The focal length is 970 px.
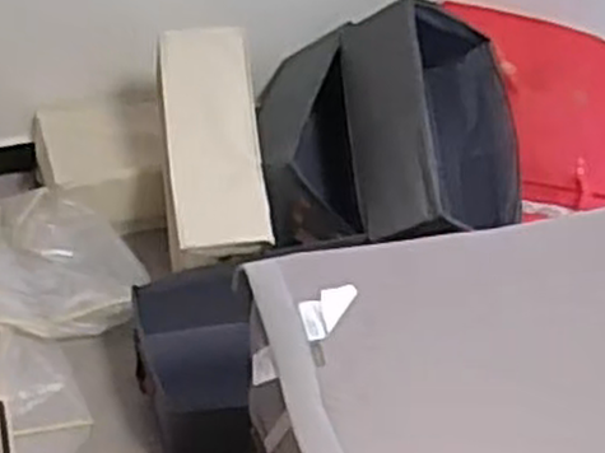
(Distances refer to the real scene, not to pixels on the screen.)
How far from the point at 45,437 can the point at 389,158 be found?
799mm

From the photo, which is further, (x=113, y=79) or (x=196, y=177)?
(x=113, y=79)

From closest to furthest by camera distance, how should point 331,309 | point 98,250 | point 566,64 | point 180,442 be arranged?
point 331,309
point 180,442
point 98,250
point 566,64

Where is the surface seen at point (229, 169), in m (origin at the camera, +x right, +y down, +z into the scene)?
(-0.131, -0.102, 1.739)

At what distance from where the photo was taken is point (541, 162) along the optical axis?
2.072 m

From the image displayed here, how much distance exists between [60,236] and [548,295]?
97.1 cm

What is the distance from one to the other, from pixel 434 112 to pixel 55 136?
787 mm

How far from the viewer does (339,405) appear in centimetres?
117.3

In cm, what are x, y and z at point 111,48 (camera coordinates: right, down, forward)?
(-39.7, -37.0, 199.3)

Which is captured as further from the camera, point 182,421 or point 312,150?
point 312,150

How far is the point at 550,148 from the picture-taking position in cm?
207.7

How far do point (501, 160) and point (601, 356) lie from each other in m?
0.738

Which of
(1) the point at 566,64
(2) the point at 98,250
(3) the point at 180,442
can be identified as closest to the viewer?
(3) the point at 180,442

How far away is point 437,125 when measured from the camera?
6.536ft

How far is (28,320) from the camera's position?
68.93 inches

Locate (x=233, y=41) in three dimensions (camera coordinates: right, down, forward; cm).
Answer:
(-12.7, -34.1, 178.3)

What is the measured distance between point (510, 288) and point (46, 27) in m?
1.052

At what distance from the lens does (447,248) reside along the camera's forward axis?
1.421m

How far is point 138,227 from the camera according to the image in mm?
1925

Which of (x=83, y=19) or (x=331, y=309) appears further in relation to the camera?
(x=83, y=19)

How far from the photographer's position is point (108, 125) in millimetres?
2054

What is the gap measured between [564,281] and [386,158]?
1.583 ft

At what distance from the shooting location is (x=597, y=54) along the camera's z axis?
87.09 inches
